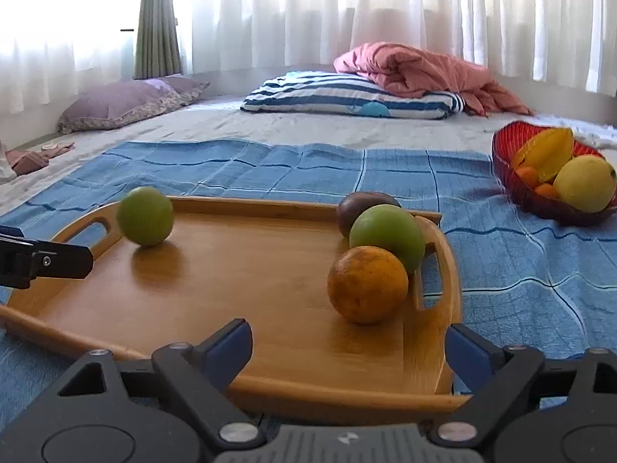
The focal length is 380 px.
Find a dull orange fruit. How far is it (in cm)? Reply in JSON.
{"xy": [369, 283], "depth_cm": 23.4}
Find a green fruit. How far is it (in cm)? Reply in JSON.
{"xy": [391, 228], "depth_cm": 28.2}
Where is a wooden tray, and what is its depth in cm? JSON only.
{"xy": [235, 258], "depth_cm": 33.2}
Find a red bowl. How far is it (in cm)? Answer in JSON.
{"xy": [513, 136], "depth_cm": 54.4}
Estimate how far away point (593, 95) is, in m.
1.435
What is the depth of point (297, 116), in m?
1.094
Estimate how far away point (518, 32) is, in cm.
139.5
